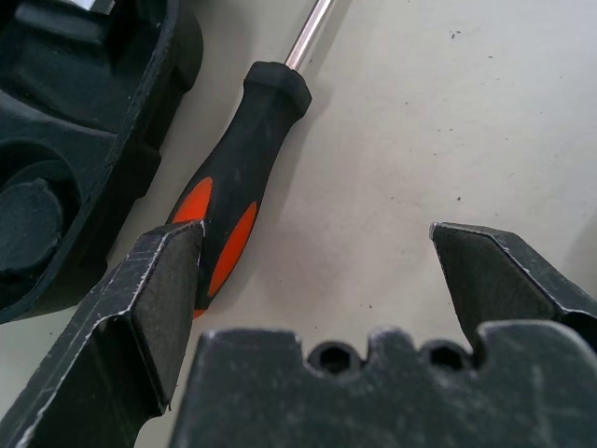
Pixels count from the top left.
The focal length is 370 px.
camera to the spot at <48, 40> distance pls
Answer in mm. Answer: Somewhere near 146 mm.
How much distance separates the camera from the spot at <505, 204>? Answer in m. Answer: The camera is 0.122 m from the spot at <505, 204>.
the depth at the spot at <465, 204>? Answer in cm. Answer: Depth: 12.5 cm.
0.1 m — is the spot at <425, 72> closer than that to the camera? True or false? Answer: False
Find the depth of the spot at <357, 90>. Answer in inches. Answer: I'd estimate 5.4 in.
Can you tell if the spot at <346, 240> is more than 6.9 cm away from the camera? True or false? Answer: True
